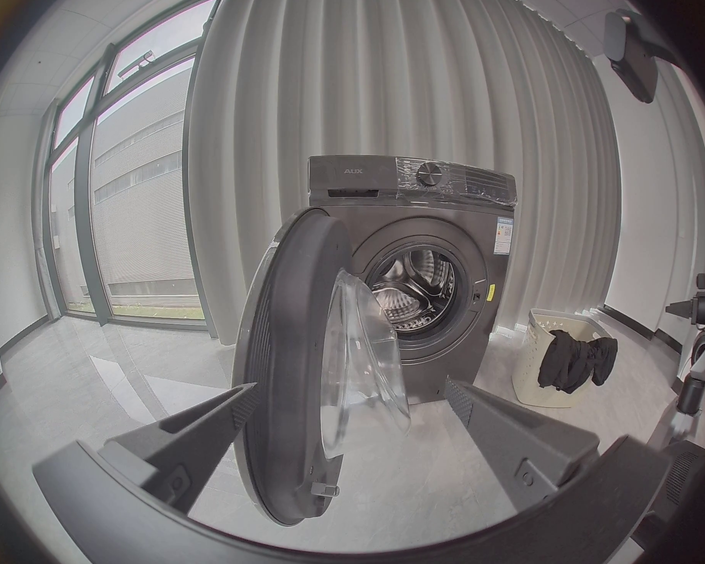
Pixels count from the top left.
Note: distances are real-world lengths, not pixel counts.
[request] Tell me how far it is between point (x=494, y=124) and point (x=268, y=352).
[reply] about 134.2 cm
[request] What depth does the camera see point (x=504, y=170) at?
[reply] about 85.4 cm
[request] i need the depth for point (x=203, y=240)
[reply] about 84.0 cm
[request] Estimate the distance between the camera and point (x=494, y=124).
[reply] about 73.8 cm
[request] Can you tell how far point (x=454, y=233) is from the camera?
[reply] about 49.7 cm
